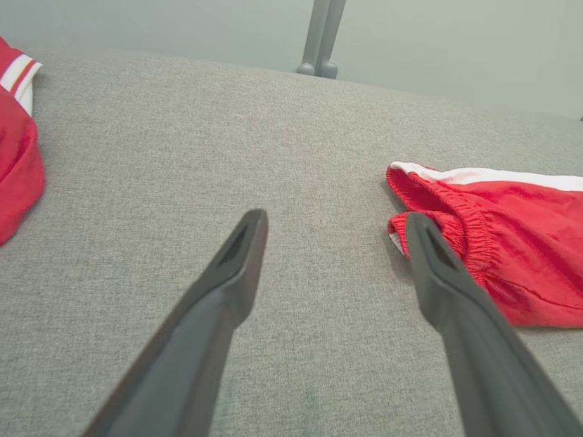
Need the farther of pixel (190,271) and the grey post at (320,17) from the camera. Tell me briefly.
The grey post at (320,17), I'd say.
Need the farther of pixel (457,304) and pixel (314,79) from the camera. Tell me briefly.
Pixel (314,79), I'd say.
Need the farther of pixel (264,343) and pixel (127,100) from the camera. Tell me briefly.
Pixel (127,100), I'd say.
